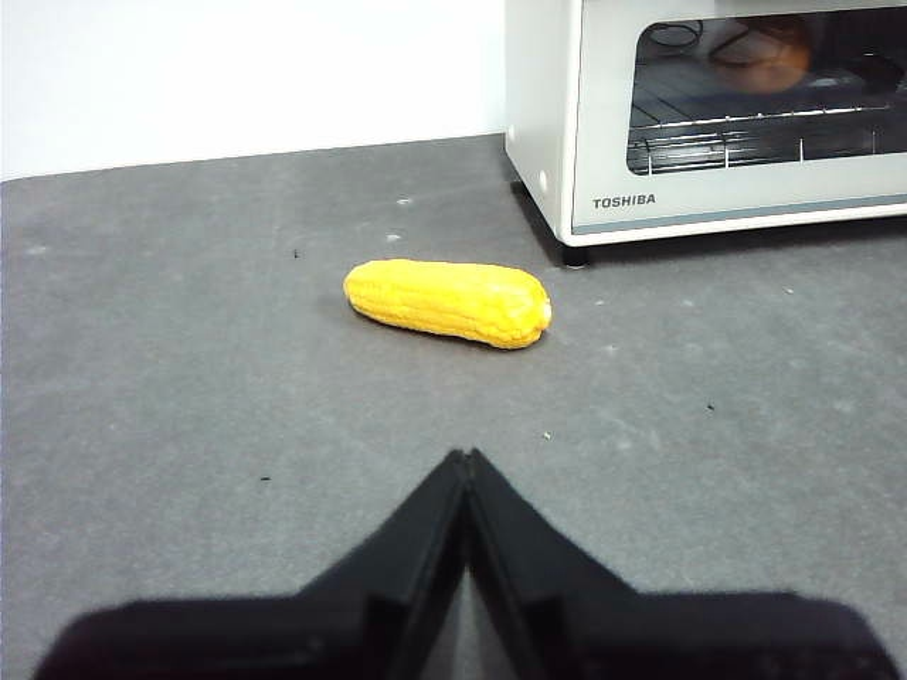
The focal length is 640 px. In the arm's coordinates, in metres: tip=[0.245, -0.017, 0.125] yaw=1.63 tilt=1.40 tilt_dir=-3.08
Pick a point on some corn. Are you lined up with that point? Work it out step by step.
Corn: at (496, 305)
Where the gripper would land if lowered straight down: below the picture
Gap right in the picture: about 0.015 m
Gap up in the picture: about 0.221 m
Picture right, in the arm's axes = (cos(yaw), sin(yaw)) = (cos(1.63), sin(1.63)) = (-0.059, 0.998)
Picture up, in the arm's axes = (-sin(yaw), cos(yaw)) = (-0.998, -0.059)
Move = gap right * picture right + gap up * picture up = 0.015 * (-0.059, 0.998) + 0.221 * (-0.998, -0.059) = (-0.221, 0.002) m
Target = tip + move = (0.245, -0.017) + (-0.221, 0.002) = (0.024, -0.015) m
Distance to move = sqrt((-0.221)^2 + 0.002^2) = 0.221 m
Lined up (within 0.02 m)? 0.221 >= 0.02, so no
